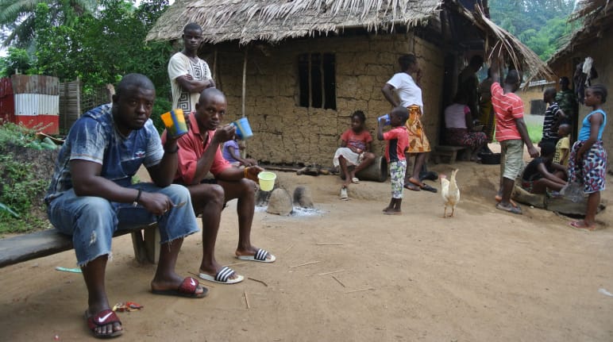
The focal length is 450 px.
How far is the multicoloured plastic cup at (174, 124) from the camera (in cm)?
233.6
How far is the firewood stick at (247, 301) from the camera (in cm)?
253.8
